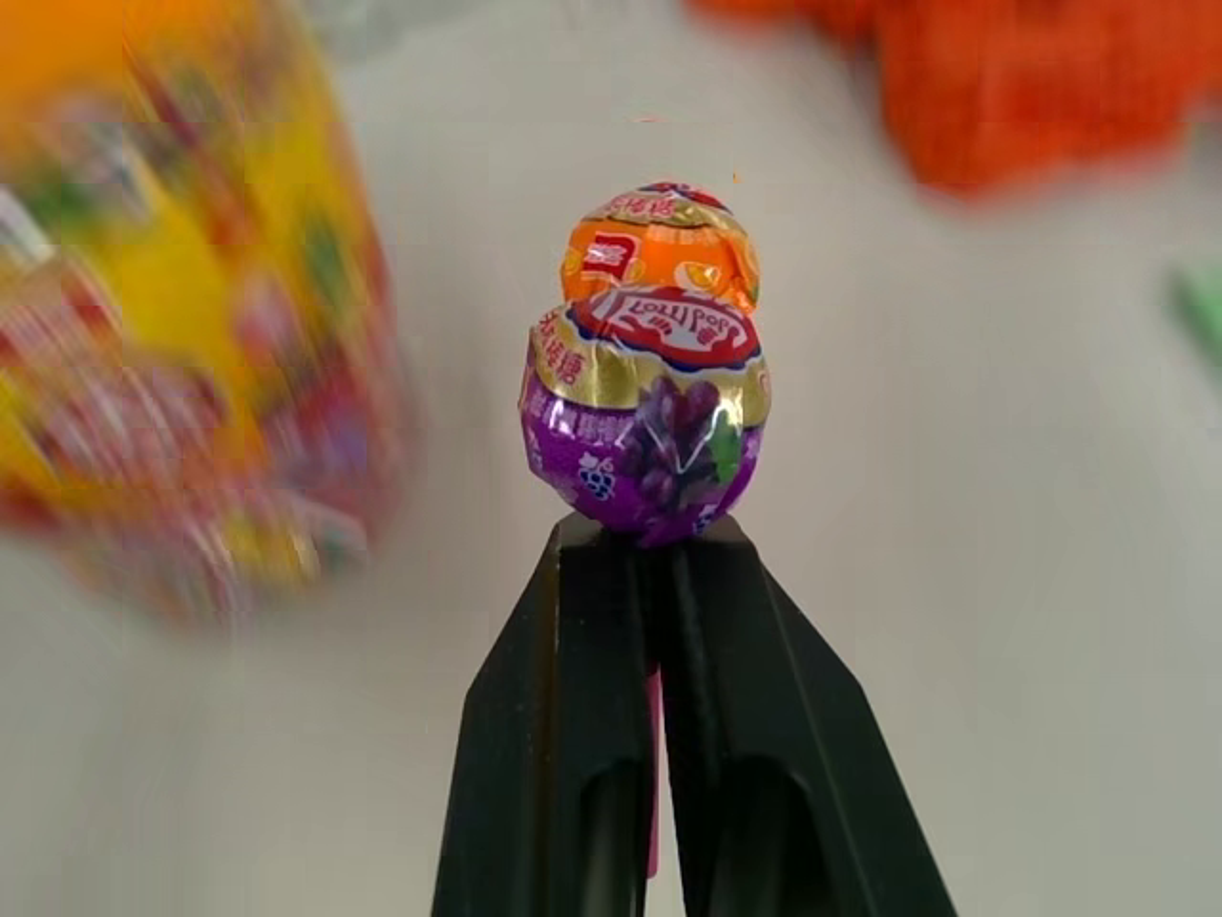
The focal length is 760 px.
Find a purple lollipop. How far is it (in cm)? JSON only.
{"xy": [646, 409], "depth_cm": 7.5}
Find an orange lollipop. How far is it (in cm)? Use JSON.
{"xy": [661, 245], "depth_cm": 10.8}
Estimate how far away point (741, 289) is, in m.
0.111
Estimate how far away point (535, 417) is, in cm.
8.0
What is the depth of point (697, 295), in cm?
8.6
